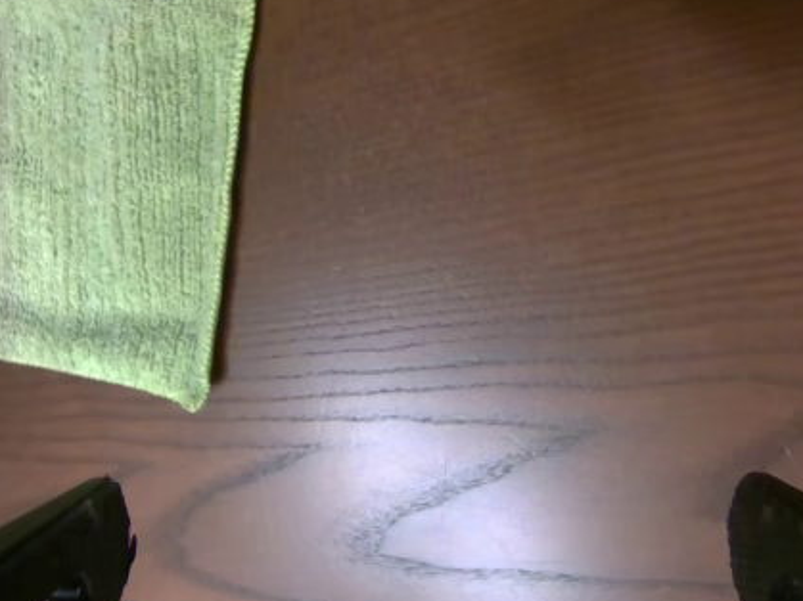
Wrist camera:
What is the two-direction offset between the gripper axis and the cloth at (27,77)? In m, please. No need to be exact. left: 0.16 m, up: 0.05 m
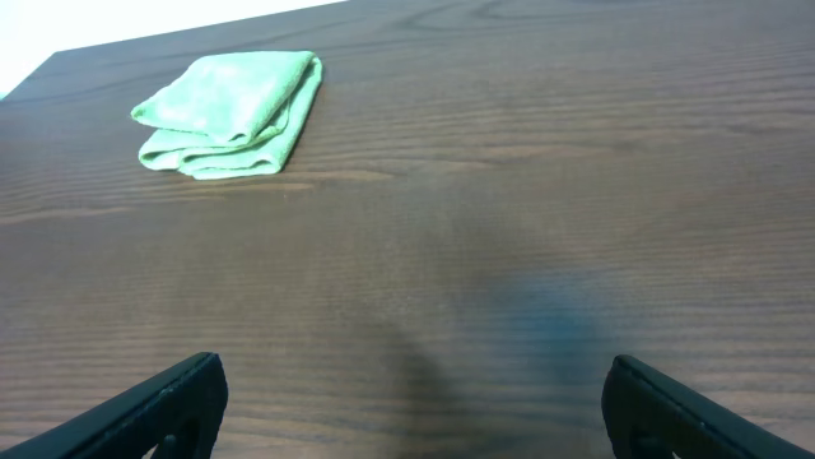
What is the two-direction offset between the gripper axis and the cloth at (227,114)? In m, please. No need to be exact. left: 0.15 m, up: 0.01 m
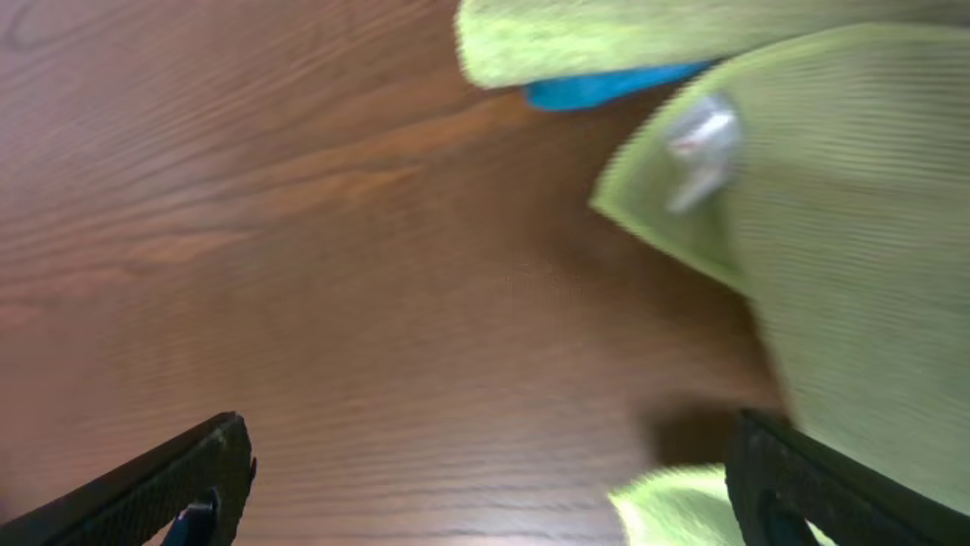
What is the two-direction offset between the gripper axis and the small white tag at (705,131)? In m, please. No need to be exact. right: 0.07 m, up: 0.05 m
